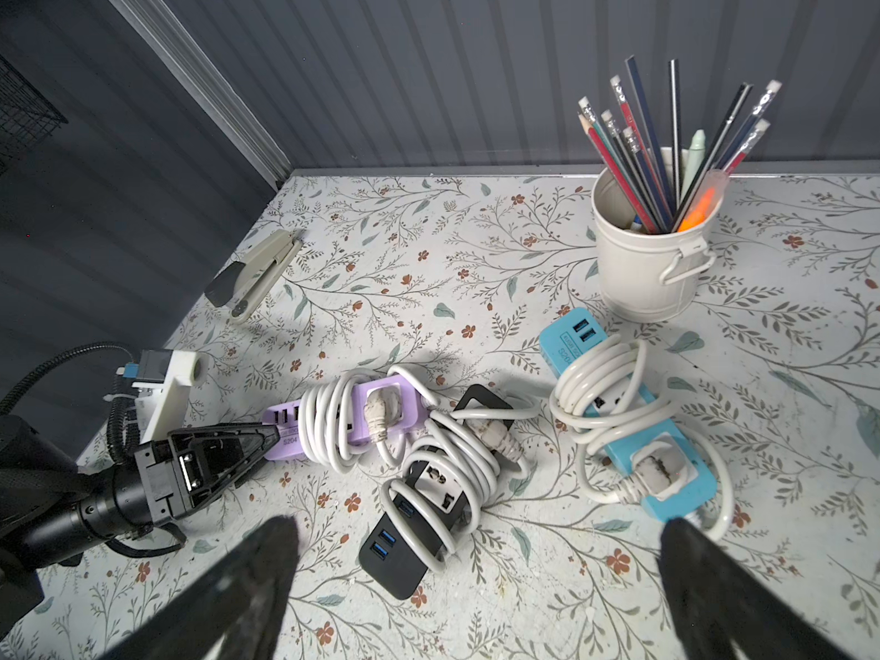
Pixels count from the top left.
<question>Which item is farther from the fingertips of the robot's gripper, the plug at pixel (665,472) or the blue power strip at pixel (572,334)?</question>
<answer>the blue power strip</answer>
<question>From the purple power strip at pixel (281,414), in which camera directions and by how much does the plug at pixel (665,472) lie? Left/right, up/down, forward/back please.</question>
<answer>316 mm right, then 5 mm down, then 134 mm back</answer>
